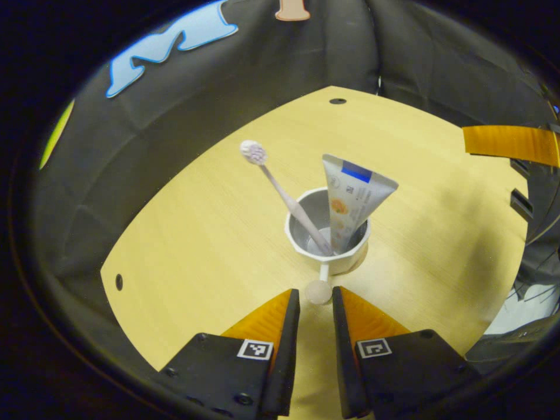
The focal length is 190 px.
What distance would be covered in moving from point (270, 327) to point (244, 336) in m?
0.017

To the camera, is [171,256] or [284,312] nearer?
[284,312]

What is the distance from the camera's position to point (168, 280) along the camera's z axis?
0.275 metres

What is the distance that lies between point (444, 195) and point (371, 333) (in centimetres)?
29.3

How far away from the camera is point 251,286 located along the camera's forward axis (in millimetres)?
238

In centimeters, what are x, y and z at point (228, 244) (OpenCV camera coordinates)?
(-8.2, 5.9, 28.1)

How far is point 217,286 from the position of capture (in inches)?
9.83

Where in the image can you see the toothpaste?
(351,201)

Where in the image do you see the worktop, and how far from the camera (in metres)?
(209, 232), 0.302 metres

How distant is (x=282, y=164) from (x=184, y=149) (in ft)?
0.880

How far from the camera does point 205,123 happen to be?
395 millimetres

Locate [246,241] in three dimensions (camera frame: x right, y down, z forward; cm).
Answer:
(-5.1, 5.3, 27.6)

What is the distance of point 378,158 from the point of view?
294mm

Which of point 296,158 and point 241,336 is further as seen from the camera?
point 296,158

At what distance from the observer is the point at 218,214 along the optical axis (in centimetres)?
31.7

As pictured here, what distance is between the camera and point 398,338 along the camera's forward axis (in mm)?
56

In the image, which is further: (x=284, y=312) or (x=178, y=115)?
(x=178, y=115)

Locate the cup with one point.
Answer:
(323, 225)

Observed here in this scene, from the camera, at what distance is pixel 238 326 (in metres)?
0.089

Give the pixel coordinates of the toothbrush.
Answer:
[285, 195]

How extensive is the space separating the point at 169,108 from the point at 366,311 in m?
0.496
